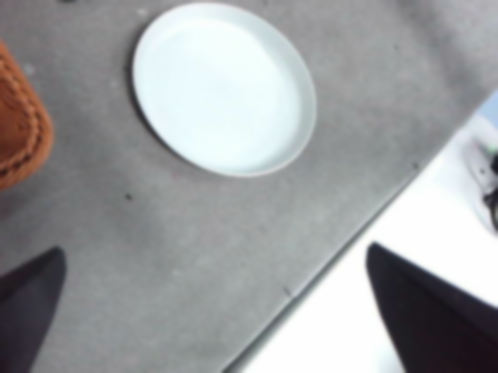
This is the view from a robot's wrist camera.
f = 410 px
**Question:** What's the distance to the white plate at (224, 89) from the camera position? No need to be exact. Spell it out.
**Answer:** Four hundred six millimetres

